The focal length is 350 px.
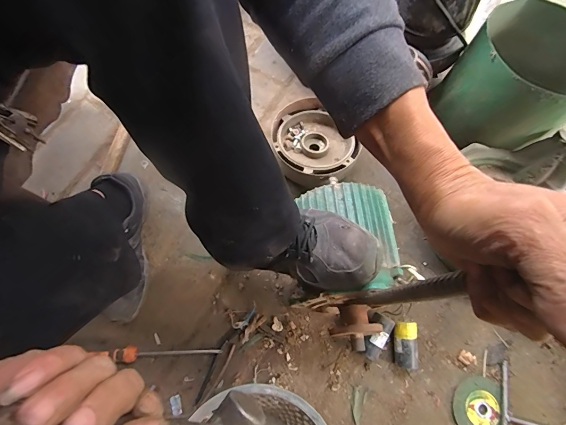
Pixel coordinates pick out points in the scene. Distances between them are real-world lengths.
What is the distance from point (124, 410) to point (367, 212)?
41.6cm

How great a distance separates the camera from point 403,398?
0.60 m

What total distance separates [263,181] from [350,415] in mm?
492

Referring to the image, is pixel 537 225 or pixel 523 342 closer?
pixel 537 225

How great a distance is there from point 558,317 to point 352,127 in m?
0.16

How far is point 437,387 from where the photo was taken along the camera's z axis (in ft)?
1.99

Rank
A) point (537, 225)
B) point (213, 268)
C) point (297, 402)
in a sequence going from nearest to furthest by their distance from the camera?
point (537, 225) → point (297, 402) → point (213, 268)

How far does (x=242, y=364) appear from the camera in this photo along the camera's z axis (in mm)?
618

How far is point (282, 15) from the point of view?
9.77 inches

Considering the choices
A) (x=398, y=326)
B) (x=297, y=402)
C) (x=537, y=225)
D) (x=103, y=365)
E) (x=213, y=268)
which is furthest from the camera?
(x=213, y=268)

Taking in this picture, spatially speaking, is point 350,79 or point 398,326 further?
point 398,326

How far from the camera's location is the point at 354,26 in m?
0.23

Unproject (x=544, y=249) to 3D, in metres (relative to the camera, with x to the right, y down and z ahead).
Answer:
(0.114, 0.016, 0.151)

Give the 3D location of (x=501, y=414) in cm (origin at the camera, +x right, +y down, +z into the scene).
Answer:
(37.1, 34.2, 59.0)

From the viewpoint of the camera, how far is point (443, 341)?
63.1 centimetres

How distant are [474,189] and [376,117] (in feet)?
0.26

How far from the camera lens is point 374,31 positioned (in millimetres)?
228

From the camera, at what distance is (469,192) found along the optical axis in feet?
0.63

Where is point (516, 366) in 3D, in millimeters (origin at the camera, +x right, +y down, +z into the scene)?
(413, 271, 613)

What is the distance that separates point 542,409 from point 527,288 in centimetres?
62.5

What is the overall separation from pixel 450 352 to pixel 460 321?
61 mm

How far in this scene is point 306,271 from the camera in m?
0.45

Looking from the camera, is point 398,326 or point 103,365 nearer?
point 103,365
